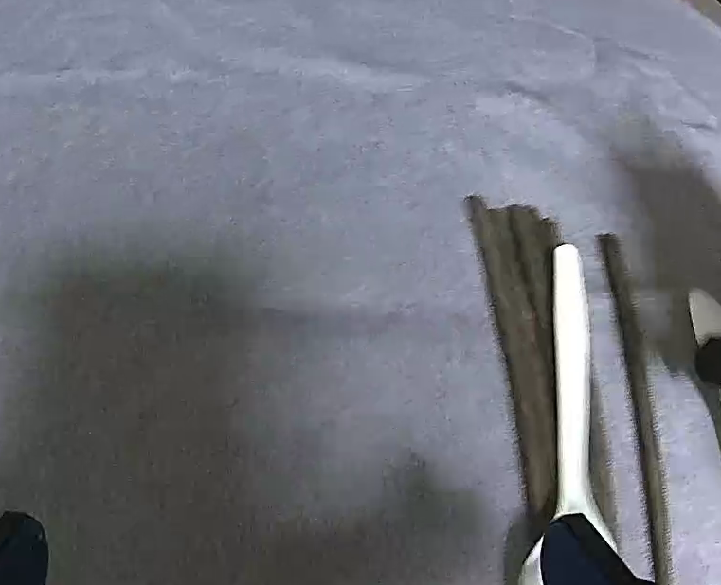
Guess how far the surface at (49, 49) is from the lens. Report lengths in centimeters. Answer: 23
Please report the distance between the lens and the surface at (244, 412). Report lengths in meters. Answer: 0.16
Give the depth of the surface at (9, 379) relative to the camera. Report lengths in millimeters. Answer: 150
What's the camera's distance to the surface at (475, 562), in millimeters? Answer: 154
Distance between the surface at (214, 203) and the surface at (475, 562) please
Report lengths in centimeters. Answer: 14
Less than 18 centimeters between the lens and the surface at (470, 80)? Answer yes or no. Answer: no
